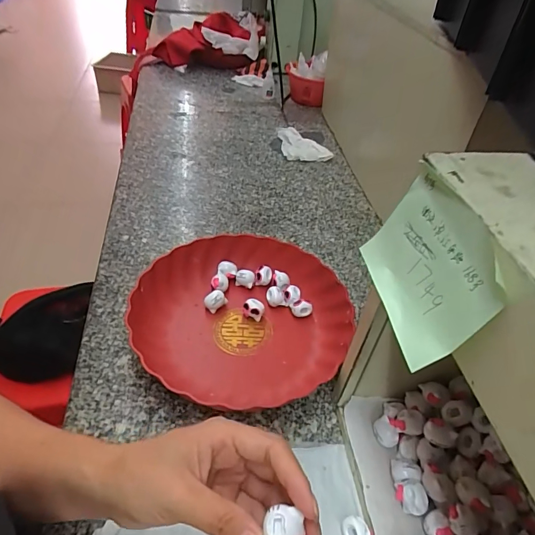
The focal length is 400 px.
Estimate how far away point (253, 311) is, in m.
0.467
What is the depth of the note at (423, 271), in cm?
21.9
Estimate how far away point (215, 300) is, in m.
0.487
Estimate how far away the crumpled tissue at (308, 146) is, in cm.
83.9
